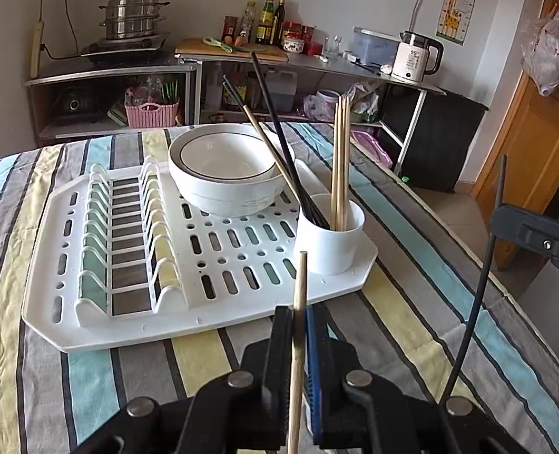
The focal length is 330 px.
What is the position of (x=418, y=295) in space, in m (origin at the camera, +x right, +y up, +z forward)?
(0.163, -0.081, 0.351)

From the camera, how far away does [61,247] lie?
1.034 ft

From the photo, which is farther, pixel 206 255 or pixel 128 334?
pixel 206 255

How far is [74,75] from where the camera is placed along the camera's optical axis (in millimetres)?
941

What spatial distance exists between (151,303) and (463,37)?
2.188m

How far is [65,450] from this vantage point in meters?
0.166

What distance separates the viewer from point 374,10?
1404 millimetres

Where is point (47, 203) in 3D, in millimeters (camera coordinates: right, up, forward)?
(-315, 32, 357)

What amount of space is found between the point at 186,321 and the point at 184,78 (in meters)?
1.178

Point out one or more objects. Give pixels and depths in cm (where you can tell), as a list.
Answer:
- white drying rack (81, 333): 23.9 cm
- white cup (331, 238): 31.0 cm
- striped cloth (12, 343)
- single light wooden chopstick (297, 369)

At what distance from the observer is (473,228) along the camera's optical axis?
1742mm

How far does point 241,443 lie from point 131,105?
1.331 meters

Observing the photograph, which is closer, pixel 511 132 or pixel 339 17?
pixel 339 17

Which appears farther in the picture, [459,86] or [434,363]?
[459,86]

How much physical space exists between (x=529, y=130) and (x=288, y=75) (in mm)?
1413

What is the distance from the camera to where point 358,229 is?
1.040 feet

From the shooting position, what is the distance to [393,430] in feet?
0.189

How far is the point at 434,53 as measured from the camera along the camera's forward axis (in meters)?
1.205
